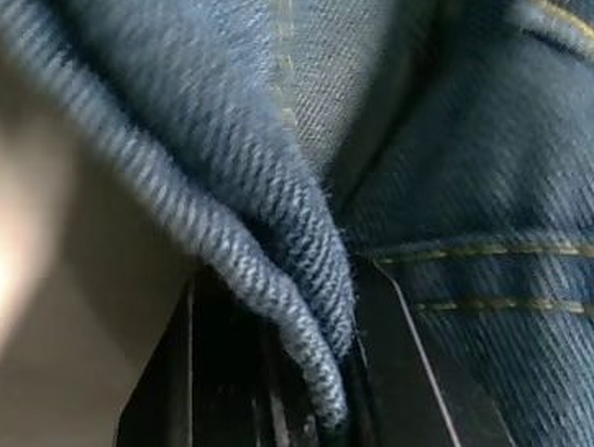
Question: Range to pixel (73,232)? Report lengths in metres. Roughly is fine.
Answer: Approx. 0.08 metres.

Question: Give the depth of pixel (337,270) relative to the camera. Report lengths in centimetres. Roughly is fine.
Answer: Approx. 7 centimetres.

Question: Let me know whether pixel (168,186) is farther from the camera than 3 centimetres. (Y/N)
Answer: Y.

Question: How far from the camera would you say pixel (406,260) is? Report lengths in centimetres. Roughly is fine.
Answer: Approx. 9 centimetres.

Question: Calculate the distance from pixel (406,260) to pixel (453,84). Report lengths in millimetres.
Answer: Approx. 29 millimetres.

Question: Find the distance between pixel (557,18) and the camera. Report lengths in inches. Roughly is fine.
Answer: Approx. 4 inches.

